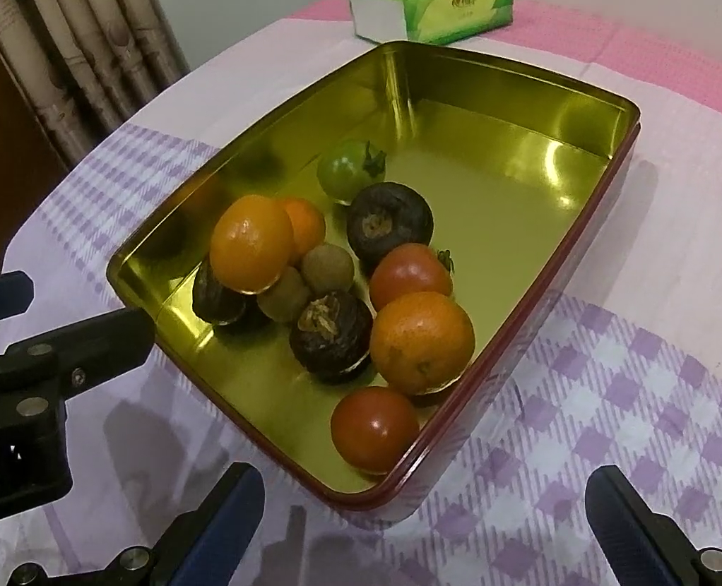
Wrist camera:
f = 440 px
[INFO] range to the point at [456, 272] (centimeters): 20
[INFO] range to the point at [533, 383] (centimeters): 16
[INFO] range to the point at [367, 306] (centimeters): 18
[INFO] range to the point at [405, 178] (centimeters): 24
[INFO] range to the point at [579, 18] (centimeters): 37
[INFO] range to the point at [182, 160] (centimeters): 32
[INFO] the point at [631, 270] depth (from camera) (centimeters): 18
